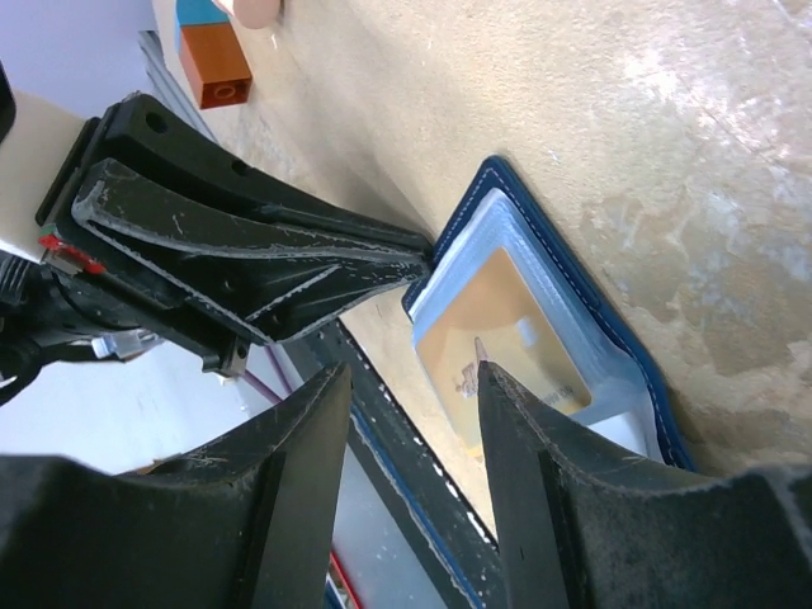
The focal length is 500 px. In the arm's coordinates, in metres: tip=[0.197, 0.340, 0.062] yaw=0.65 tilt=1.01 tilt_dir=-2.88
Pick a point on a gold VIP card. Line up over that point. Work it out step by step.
Gold VIP card: at (495, 322)
Where the gripper would land: (498, 335)
Gap right in the image ≈ -0.003 m
Gap up in the image ≈ 0.003 m
Image right, in the arm's axes = (cos(yaw), sin(yaw)) = (cos(0.65), sin(0.65)) = (0.796, 0.605)
Image up, in the arm's axes = (-sin(yaw), cos(yaw)) = (-0.605, 0.796)
Move = gap right × image right + gap up × image up = -0.003 × (0.796, 0.605) + 0.003 × (-0.605, 0.796) = (-0.004, 0.001) m
Goal = tip + move = (0.197, 0.340) + (-0.004, 0.001) = (0.193, 0.341) m
Length of the move = √((-0.004)² + 0.001²) = 0.004 m
Lined up to begin with (within 0.02 m)? 0.004 < 0.02, so yes
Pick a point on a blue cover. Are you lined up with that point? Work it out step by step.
Blue cover: at (495, 174)
Where the gripper would land: (498, 335)
Gap right in the image ≈ -0.019 m
Gap up in the image ≈ 0.047 m
Image right, in the arm's axes = (cos(yaw), sin(yaw)) = (cos(0.65), sin(0.65)) = (0.796, 0.605)
Image up, in the arm's axes = (-sin(yaw), cos(yaw)) = (-0.605, 0.796)
Move = gap right × image right + gap up × image up = -0.019 × (0.796, 0.605) + 0.047 × (-0.605, 0.796) = (-0.044, 0.026) m
Goal = tip + move = (0.197, 0.340) + (-0.044, 0.026) = (0.153, 0.366) m
Length of the move = √((-0.044)² + 0.026²) = 0.051 m
Lined up (within 0.02 m)? 0.051 ≥ 0.02, so no
